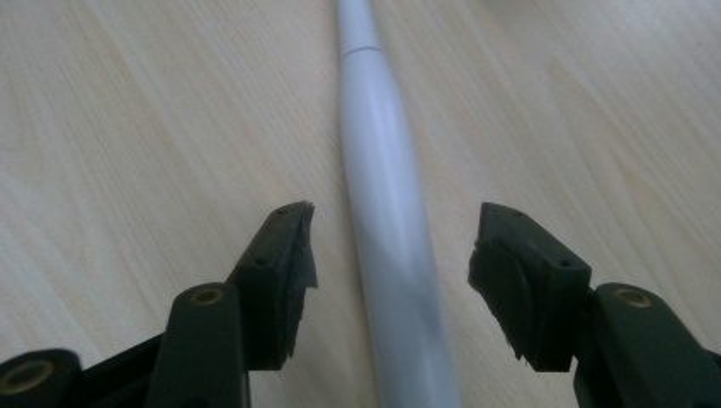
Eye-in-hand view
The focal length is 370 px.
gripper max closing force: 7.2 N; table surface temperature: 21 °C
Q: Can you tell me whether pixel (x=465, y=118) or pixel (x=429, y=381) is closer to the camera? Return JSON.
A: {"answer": "pixel (x=429, y=381)"}
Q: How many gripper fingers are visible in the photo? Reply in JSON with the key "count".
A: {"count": 2}
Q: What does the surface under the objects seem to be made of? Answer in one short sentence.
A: It seems to be made of wood or a wood-look laminate.
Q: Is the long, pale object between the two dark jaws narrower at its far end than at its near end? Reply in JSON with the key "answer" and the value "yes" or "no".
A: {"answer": "yes"}
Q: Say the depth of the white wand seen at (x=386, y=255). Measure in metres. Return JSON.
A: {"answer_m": 0.124}
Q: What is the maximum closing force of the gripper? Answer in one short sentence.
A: The gripper's maximum closing force is 7.2 N.
